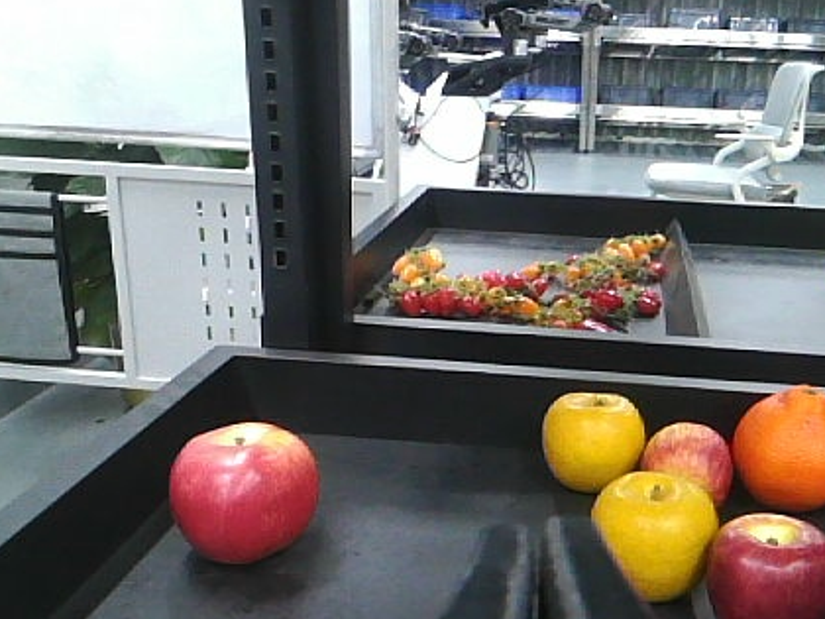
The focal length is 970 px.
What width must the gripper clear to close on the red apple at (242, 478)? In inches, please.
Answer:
about 3.6 inches
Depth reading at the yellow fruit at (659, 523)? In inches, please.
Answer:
about 24.0 inches
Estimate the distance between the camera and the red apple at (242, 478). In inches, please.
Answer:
about 24.2 inches
